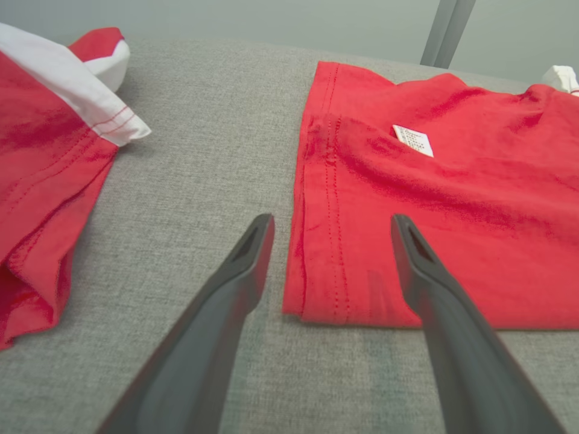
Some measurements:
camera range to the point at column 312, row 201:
14.9 cm
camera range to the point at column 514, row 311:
11.7 cm
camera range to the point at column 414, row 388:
10.6 cm
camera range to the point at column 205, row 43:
30.5 cm
